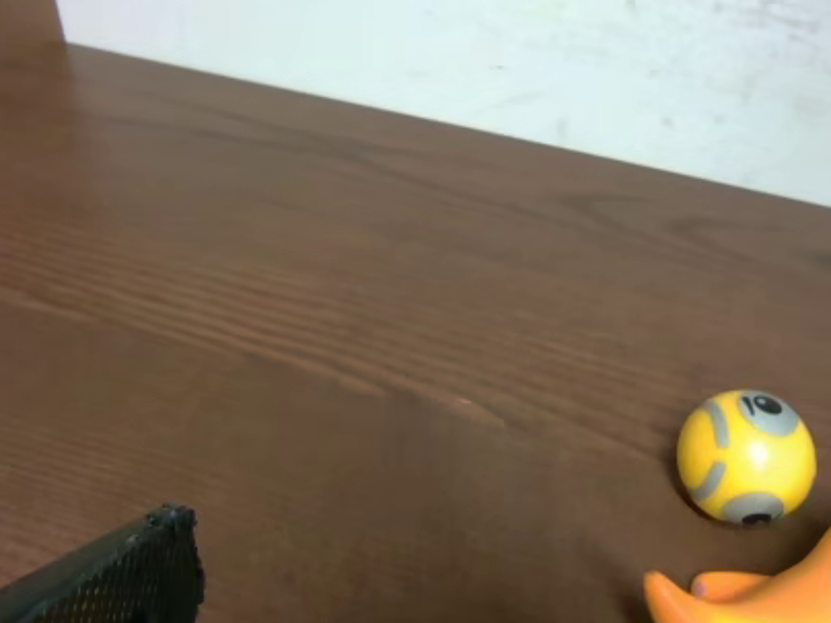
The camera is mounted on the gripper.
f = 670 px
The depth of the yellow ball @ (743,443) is 27 cm.
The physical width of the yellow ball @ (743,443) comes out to 6 cm.
